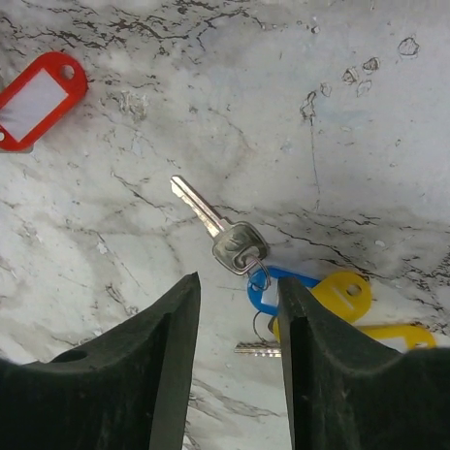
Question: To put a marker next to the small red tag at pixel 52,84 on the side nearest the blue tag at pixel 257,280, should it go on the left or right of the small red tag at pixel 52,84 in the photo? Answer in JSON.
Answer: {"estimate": "right"}

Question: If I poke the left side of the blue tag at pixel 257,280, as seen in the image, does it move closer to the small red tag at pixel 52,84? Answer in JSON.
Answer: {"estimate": "no"}

